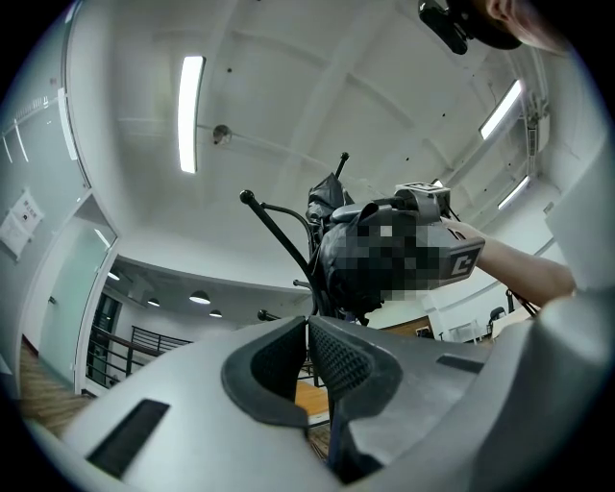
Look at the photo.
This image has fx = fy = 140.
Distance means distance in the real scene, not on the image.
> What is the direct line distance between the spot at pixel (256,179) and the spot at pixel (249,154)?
1.5 ft
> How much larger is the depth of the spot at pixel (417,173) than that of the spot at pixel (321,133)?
1.5 ft
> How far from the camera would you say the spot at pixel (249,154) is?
6.6 ft
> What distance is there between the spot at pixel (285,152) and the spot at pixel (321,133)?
2.1 ft
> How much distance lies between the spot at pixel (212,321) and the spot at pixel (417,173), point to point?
29.0 ft
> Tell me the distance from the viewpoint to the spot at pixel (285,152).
6.8 ft
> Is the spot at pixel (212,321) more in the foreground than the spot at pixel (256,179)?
no
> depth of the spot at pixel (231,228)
8.7 ft
